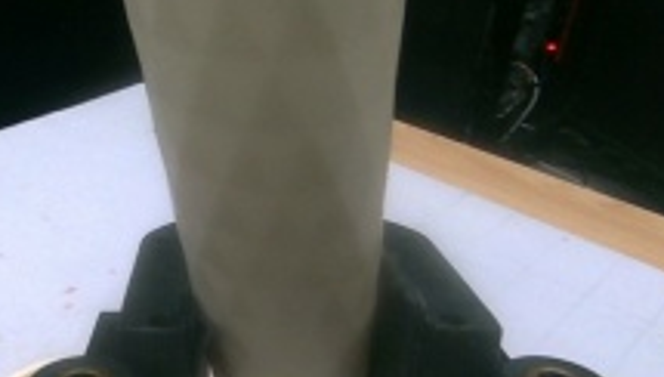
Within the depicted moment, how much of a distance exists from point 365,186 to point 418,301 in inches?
0.68

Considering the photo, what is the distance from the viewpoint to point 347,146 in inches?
2.70

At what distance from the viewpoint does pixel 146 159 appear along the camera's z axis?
426mm

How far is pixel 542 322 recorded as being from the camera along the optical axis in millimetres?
321

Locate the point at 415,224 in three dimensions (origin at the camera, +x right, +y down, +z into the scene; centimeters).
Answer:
(4.5, 2.0, 38.6)

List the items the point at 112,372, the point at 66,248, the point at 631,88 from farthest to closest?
the point at 631,88 > the point at 66,248 > the point at 112,372

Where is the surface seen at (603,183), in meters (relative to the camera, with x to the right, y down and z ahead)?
(0.678, -0.005, 1.841)

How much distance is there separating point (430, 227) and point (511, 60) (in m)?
1.525

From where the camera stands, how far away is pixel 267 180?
68 mm

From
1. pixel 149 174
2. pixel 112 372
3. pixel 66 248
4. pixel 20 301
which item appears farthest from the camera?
pixel 149 174

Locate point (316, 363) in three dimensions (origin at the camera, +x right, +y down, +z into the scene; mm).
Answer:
(-2, 22, 84)

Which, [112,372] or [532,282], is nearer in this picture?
[112,372]

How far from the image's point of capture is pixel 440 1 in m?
1.563

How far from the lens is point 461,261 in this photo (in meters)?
0.359

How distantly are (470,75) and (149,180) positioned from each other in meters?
1.331

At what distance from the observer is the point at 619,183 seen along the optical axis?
1.806m

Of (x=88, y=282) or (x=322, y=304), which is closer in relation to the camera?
(x=322, y=304)

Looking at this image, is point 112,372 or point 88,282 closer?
point 112,372

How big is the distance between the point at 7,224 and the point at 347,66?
0.337 meters

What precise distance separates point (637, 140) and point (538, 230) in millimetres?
1489

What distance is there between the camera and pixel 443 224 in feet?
1.277

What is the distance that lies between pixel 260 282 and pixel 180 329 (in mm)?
11

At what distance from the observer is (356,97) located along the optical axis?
66 millimetres
